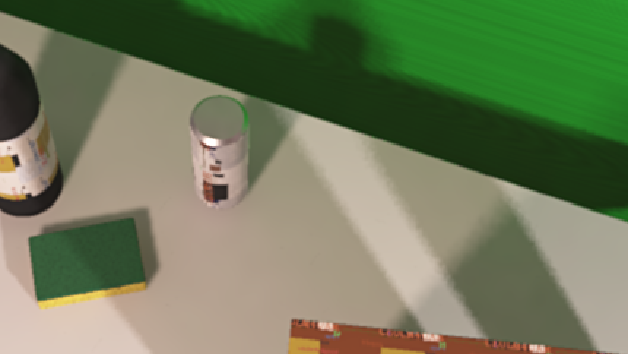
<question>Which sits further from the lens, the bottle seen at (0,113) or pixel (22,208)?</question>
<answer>Pixel (22,208) is the more distant one.</answer>
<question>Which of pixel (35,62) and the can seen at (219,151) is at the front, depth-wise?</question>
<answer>Closer: the can seen at (219,151)</answer>
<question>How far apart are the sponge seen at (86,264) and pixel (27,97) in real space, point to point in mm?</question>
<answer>Roughly 188 millimeters.</answer>
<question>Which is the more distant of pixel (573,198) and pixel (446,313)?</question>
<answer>Farther: pixel (573,198)</answer>
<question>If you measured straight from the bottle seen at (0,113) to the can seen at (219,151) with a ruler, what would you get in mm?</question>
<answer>About 198 millimeters, straight-line.</answer>
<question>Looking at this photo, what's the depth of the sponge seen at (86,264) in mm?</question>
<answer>About 1076 millimeters from the camera.</answer>
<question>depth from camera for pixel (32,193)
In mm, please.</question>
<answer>Roughly 1085 millimeters.</answer>
